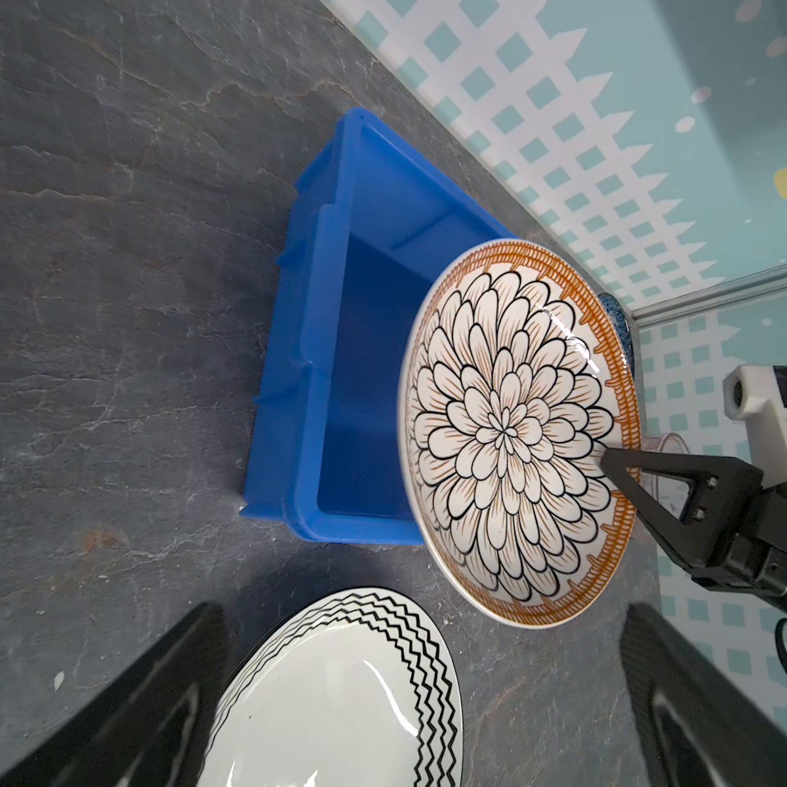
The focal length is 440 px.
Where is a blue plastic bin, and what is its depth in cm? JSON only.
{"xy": [384, 220], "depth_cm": 35.9}
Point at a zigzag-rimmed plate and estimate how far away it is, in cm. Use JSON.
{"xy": [341, 706], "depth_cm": 28.6}
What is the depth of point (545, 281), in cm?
28.5
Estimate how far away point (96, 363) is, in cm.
23.8
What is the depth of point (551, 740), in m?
0.46
